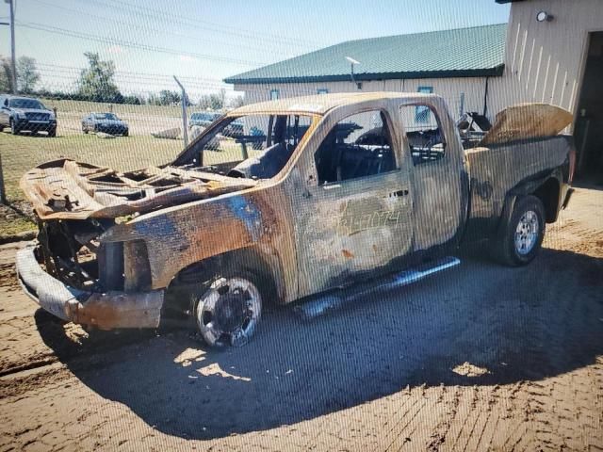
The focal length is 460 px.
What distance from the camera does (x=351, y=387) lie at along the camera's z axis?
3268 millimetres

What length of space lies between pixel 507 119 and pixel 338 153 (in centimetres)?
192

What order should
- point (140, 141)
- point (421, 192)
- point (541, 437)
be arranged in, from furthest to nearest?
1. point (140, 141)
2. point (421, 192)
3. point (541, 437)

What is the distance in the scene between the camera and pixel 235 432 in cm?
280

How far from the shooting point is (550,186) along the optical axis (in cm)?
584

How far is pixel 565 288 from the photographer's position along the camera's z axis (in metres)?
5.06

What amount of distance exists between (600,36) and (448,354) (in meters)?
12.9

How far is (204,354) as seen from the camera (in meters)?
3.60

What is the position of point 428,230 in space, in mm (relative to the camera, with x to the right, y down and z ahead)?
(1233, 41, 4434)

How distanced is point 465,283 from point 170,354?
3284 millimetres

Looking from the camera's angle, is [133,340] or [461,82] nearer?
[133,340]

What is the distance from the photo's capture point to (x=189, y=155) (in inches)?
193

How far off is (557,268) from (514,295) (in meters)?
1.23

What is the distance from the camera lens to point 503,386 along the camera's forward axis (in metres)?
3.31

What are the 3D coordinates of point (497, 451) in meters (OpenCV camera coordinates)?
(1.15, 1.33, 2.68)

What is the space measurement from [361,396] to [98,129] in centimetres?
1956

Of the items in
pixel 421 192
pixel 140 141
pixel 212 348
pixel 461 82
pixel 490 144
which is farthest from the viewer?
pixel 140 141

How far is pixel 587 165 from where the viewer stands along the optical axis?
45.4 ft

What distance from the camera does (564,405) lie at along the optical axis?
310 cm

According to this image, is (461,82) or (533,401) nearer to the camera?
(533,401)

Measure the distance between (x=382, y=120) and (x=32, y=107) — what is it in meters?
20.0

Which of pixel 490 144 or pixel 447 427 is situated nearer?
pixel 447 427

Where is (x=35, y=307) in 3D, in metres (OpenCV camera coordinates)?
(-2.49, 0.76, 4.27)
